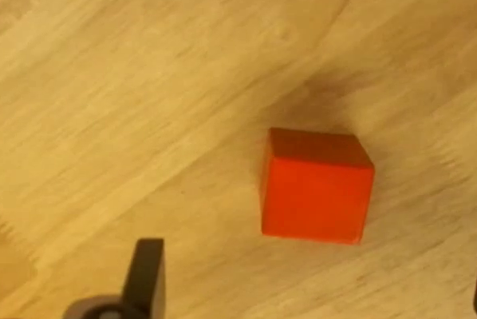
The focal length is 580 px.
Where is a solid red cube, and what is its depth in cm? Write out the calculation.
Position in the image: (319, 167)
Edge pixels: (262, 180), (371, 191)
Apparent size = √((371 - 262)² + (191 - 180)²) = 110 px
True size ≈ 3.5 cm
Depth = focal length · true size / apparent size = 580 · 3.5 / 110 = 18.5 cm
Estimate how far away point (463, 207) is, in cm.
22.2
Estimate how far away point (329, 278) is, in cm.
23.8
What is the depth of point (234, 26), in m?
0.202
